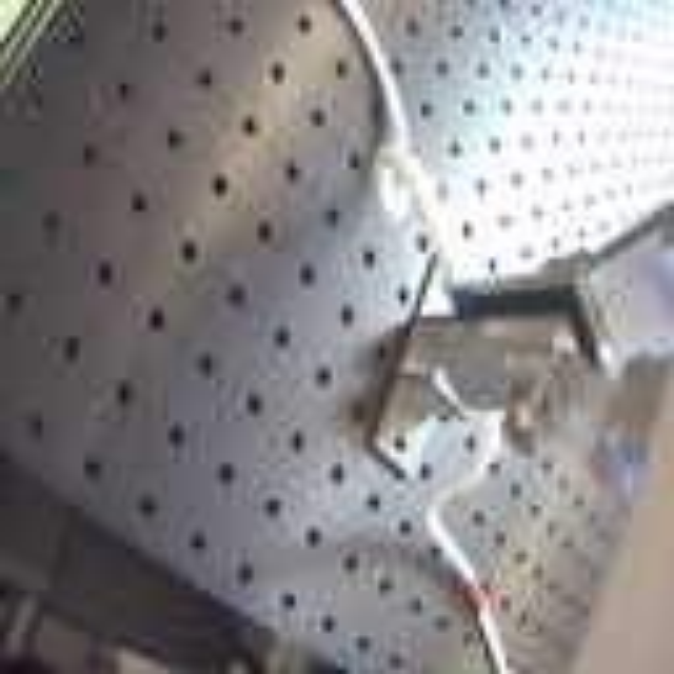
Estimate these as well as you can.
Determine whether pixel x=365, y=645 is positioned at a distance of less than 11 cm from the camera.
No

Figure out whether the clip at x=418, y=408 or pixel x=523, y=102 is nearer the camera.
The clip at x=418, y=408

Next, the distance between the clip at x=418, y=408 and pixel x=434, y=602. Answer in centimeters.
~8.4 cm

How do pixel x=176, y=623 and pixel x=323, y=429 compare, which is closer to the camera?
Pixel x=323, y=429

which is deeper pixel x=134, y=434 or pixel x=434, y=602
Pixel x=434, y=602

